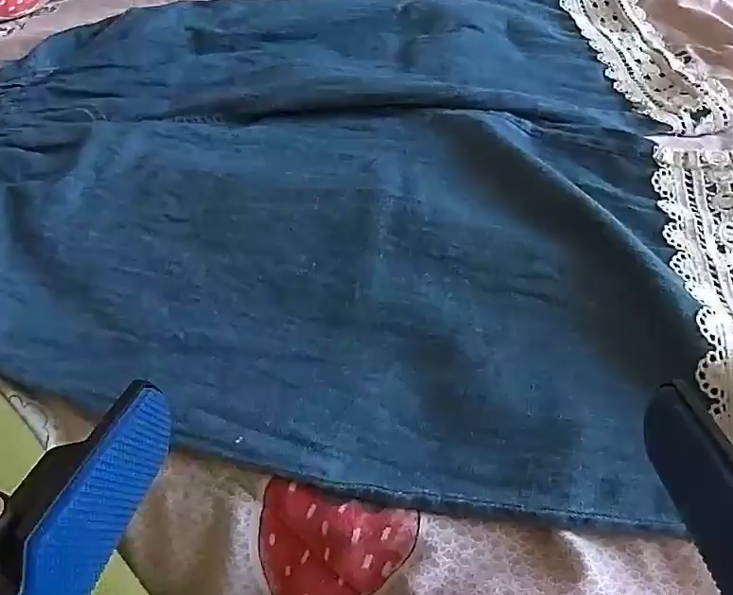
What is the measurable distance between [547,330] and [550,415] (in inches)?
1.36

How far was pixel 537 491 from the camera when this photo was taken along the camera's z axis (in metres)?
0.179

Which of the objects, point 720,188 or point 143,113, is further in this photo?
point 143,113

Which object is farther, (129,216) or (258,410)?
(129,216)

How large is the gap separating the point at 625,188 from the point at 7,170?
34.6 cm

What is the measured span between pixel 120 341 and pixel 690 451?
214mm

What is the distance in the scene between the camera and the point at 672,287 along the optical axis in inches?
7.75

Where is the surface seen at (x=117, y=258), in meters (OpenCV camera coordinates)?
(-0.116, -0.016, 0.254)

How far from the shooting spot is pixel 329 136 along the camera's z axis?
29.4cm

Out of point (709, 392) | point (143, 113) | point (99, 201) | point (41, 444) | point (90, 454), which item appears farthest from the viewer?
point (143, 113)

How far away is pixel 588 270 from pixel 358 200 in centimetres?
10.2

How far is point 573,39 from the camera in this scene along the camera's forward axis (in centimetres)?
37.2

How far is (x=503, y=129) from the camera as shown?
275mm

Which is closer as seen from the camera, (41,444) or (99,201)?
(41,444)

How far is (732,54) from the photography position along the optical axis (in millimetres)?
336

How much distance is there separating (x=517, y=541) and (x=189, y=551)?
0.387ft

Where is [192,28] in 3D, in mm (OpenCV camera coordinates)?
(-129, -191, 377)

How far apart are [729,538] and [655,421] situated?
0.101ft

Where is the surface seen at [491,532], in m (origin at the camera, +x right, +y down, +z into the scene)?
(0.040, 0.078, 0.178)

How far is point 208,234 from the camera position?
0.839 feet

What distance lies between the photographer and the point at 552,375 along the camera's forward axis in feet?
0.660

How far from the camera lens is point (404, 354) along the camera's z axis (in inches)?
8.46

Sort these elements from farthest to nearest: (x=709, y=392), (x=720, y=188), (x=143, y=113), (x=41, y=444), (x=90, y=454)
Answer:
(x=143, y=113) → (x=720, y=188) → (x=41, y=444) → (x=709, y=392) → (x=90, y=454)
